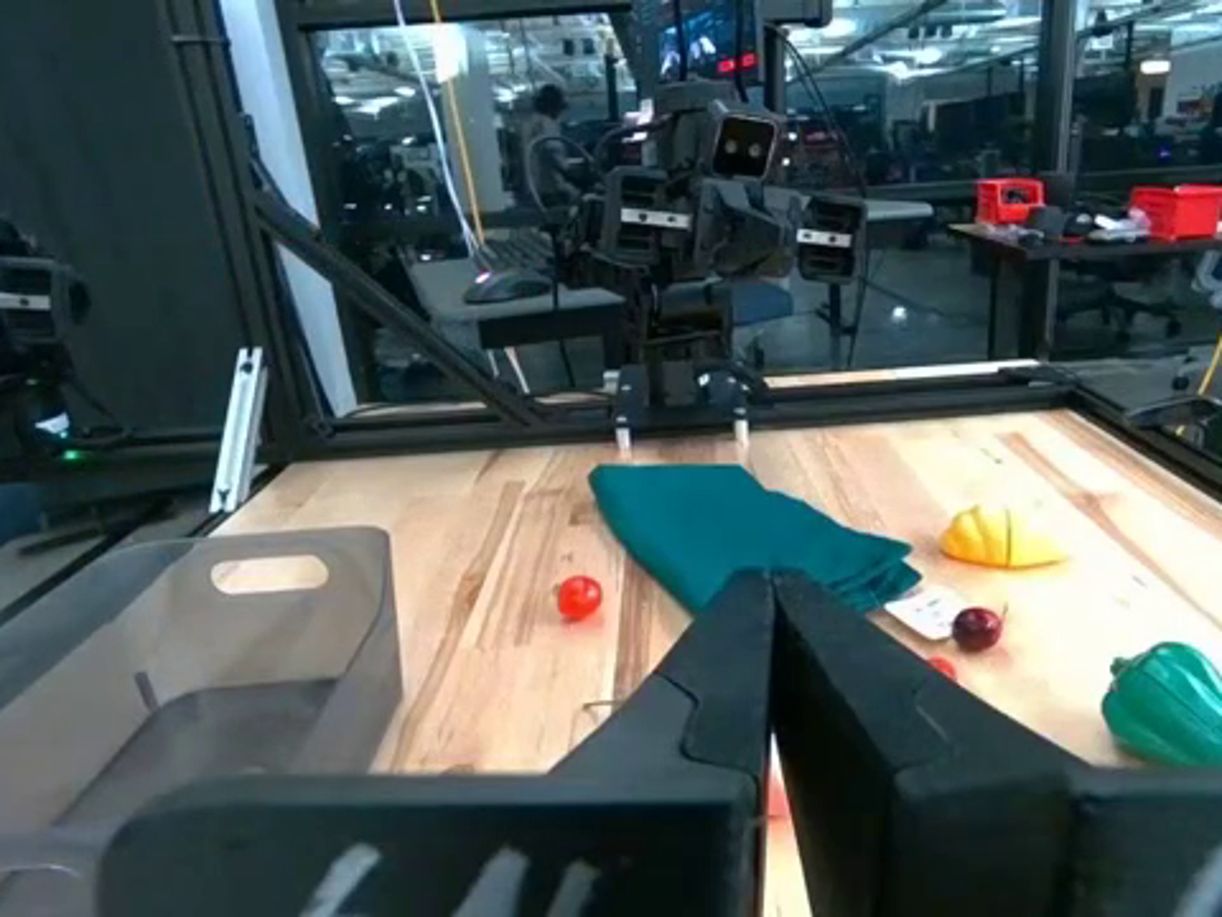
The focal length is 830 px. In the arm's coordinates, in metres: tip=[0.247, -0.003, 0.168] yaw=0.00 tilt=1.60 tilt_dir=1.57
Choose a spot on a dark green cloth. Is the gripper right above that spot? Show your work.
Dark green cloth: pixel (701, 523)
Spot straight below the gripper: below the image
Gap right in the image ≈ -0.018 m
Gap up in the image ≈ 0.417 m
Image right, in the arm's axes = (cos(yaw), sin(yaw)) = (cos(0.00), sin(0.00)) = (1.000, 0.000)
Image up, in the arm's axes = (-sin(yaw), cos(yaw)) = (0.000, 1.000)
Move = gap right · image right + gap up · image up = -0.018 · (1.000, 0.000) + 0.417 · (0.000, 1.000) = (-0.018, 0.417) m
Goal = tip + move = (0.247, -0.003) + (-0.018, 0.417) = (0.229, 0.414) m
Distance to move = √((-0.018)² + 0.417²) = 0.417 m
Lined up (within 0.02 m)? 0.417 ≥ 0.02, so no
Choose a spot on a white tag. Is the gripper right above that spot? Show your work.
White tag: pixel (927, 610)
Spot straight below the gripper: below the image
Gap right in the image ≈ 0.105 m
Gap up in the image ≈ 0.302 m
Image right, in the arm's axes = (cos(yaw), sin(yaw)) = (cos(0.00), sin(0.00)) = (1.000, 0.000)
Image up, in the arm's axes = (-sin(yaw), cos(yaw)) = (0.000, 1.000)
Move = gap right · image right + gap up · image up = 0.105 · (1.000, 0.000) + 0.302 · (0.000, 1.000) = (0.105, 0.302) m
Goal = tip + move = (0.247, -0.003) + (0.105, 0.302) = (0.352, 0.299) m
Distance to move = √(0.105² + 0.302²) = 0.320 m
Lined up (within 0.02 m)? 0.320 ≥ 0.02, so no
